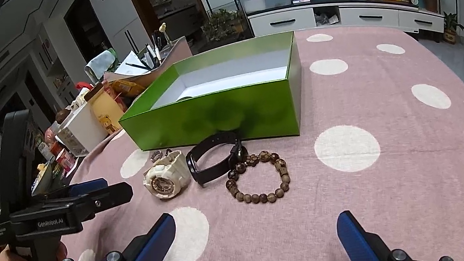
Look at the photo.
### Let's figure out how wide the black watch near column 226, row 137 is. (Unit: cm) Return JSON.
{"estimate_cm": 6.6}

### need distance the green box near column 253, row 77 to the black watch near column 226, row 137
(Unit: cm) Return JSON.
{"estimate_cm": 18.0}

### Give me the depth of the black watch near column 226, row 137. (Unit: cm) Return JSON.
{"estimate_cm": 24.9}

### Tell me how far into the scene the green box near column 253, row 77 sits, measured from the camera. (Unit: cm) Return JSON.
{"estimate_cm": 36.9}

